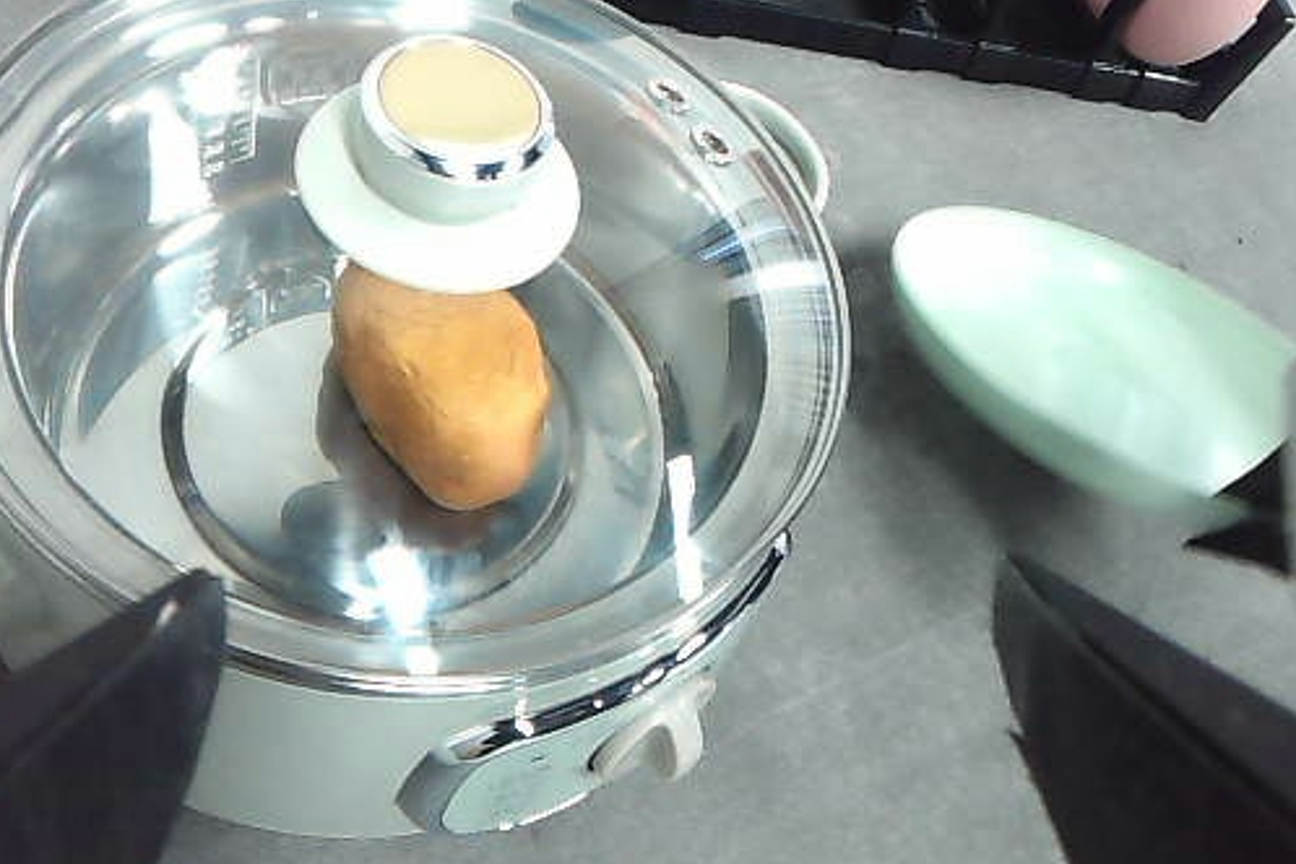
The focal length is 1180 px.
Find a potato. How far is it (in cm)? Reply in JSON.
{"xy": [441, 368], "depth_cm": 34.0}
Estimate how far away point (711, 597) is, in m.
0.29
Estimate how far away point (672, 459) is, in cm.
41.4
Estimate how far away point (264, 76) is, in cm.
38.4
